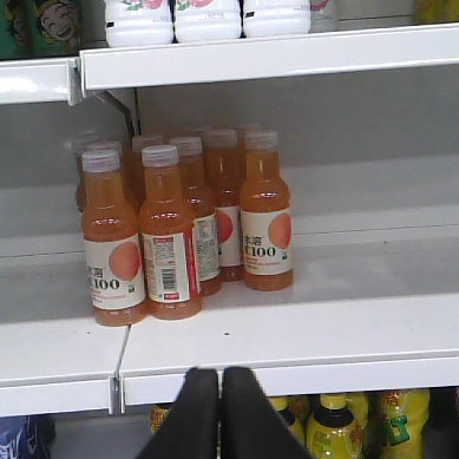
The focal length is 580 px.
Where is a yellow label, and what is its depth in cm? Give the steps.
Pixel: (402, 407)
Edge pixels: (381, 440), (423, 440)
Size in the image = 423 − 381 = 42 px
Physical size ≈ 5.4 cm
Distance from the camera = focal length × physical size ÷ size in the image = 580 × 5.4 ÷ 42 = 74.6 cm
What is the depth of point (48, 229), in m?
0.879
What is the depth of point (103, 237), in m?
0.640
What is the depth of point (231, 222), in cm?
75.0
